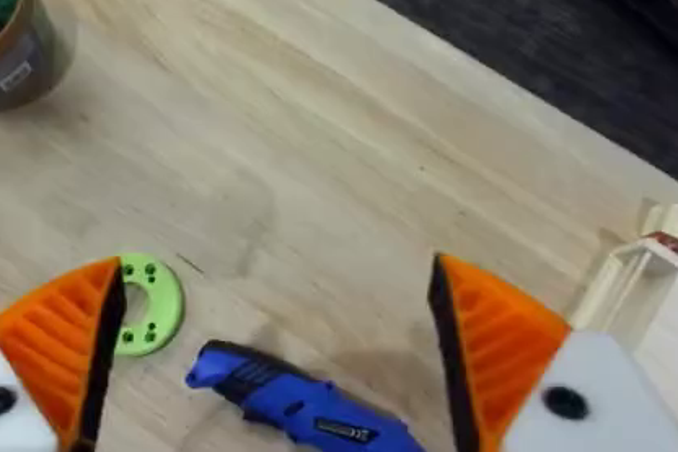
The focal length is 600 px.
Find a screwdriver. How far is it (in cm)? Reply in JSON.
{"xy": [287, 402], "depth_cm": 47.2}
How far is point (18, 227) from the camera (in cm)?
54.5
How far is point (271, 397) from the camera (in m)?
0.47
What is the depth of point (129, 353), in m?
0.50
